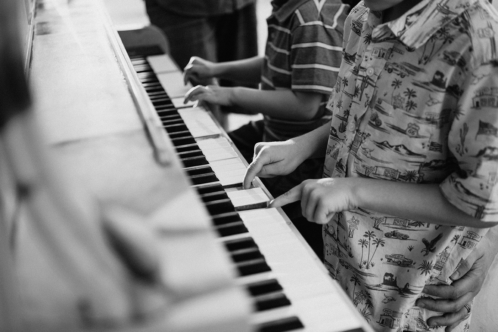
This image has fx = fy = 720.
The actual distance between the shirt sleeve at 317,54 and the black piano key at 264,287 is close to 62.5 cm.
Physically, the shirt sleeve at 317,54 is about 18.0 cm in length.
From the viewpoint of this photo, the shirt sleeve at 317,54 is 142.4 cm away.
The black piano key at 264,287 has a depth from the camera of 94.1 cm.
